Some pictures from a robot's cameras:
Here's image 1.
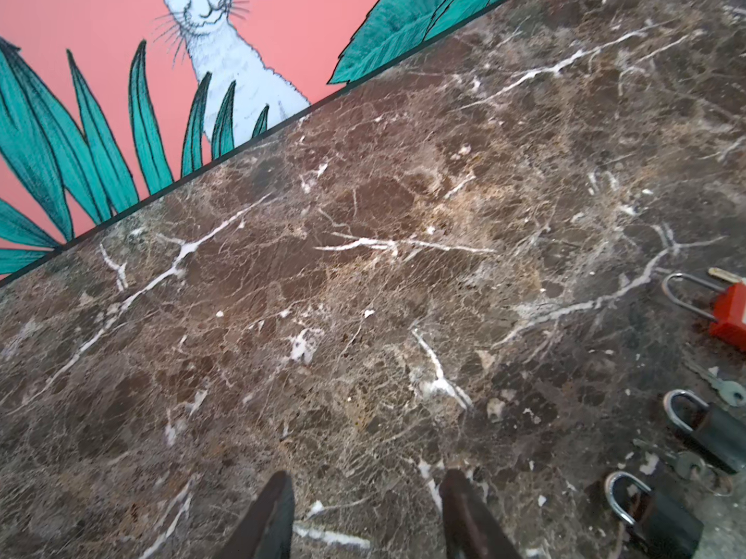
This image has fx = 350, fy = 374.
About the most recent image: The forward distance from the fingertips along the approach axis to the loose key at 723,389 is 13 cm.
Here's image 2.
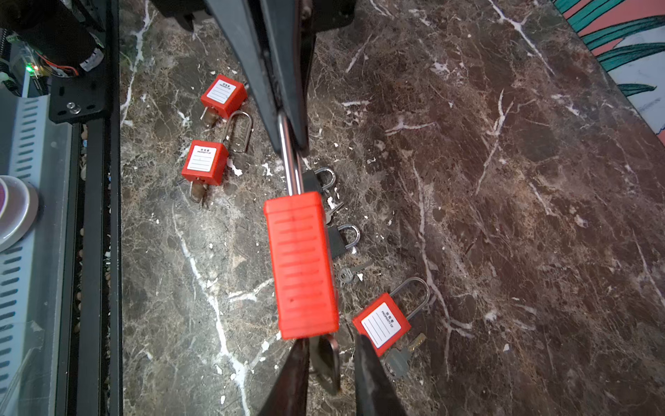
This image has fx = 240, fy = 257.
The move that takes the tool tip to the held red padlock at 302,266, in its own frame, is 1 cm left, 4 cm up and 0 cm forward.
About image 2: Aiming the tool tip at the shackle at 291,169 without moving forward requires 1 cm left and 6 cm up.
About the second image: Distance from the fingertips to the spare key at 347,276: 17 cm.
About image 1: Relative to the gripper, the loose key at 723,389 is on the right.
